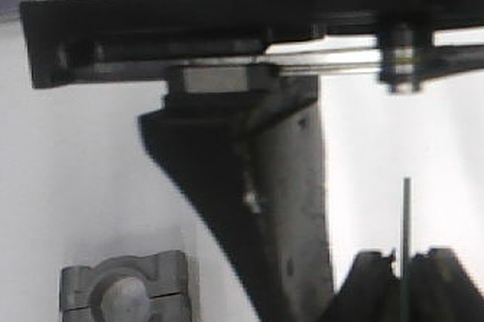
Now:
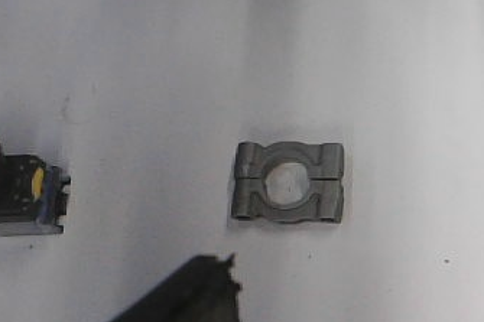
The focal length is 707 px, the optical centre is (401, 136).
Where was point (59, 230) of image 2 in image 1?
out of view
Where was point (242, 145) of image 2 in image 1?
[65, 271]
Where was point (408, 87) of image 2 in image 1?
hidden
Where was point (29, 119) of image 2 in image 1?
out of view
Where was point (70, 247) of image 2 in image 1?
out of view
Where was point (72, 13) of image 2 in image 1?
out of view
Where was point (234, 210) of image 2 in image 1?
out of view
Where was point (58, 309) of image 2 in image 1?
out of view
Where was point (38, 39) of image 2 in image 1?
out of view
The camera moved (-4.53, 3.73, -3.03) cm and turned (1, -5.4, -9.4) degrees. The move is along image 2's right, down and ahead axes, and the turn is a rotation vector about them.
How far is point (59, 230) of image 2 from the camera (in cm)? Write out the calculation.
Match in image 1: out of view, so can't triangulate
Depth ≈ 34.8 cm
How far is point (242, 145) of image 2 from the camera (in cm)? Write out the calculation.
Match in image 1: (65, 271)
Lens distortion: small
Corrected for the turn = (65, 271) rotated by (-1, 5.4, 9.4) degrees = (125, 229)
Parallax in x = 125 − 242 = -117 px
Pixels from centre = 125 − 401 = -276 px
Depth = (focal length × move right − pixels from centre × move ahead) ÷ parallax = (707 × (-4.53) − (-276) × (-3.03)) ÷ (-117) = (-3202.71 − 836.28) ÷ (-117) = -4038.99 ÷ (-117) = 34.5 cm
